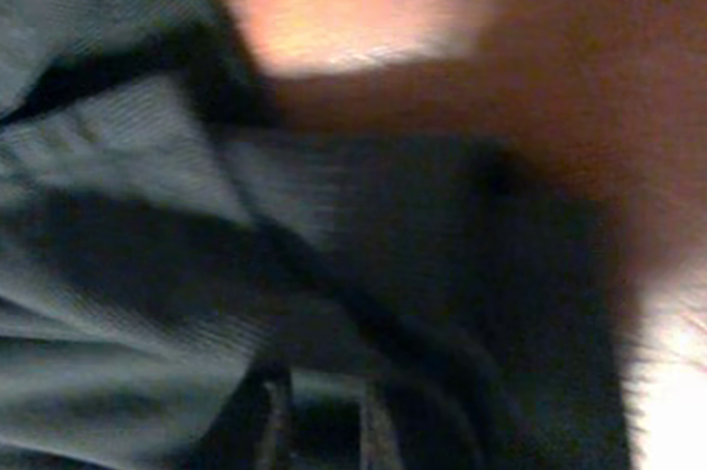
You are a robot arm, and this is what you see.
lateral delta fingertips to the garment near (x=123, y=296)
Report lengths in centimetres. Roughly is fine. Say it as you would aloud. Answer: left four centimetres
